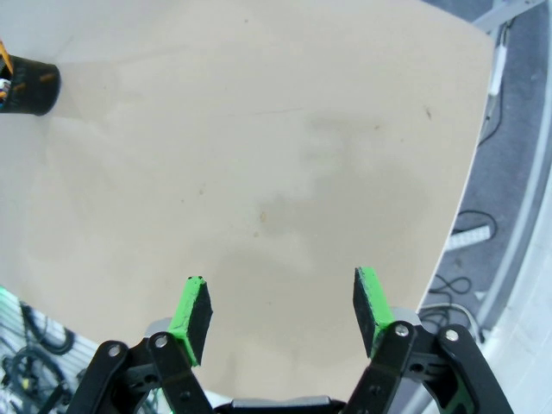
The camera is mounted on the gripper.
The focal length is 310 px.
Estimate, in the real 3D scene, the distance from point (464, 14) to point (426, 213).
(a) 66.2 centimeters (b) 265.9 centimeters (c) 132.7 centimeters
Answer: c
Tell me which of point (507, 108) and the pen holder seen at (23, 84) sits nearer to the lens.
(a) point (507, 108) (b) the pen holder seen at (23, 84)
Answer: b
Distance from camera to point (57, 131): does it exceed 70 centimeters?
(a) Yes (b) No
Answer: b
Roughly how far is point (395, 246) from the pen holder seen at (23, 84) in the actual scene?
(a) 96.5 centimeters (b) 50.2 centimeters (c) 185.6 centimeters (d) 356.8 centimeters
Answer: b
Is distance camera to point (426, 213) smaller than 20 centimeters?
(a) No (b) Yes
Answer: a
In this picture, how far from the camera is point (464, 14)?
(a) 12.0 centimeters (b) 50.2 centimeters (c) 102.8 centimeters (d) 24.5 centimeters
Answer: c
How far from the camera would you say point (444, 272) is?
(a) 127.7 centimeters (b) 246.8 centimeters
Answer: a
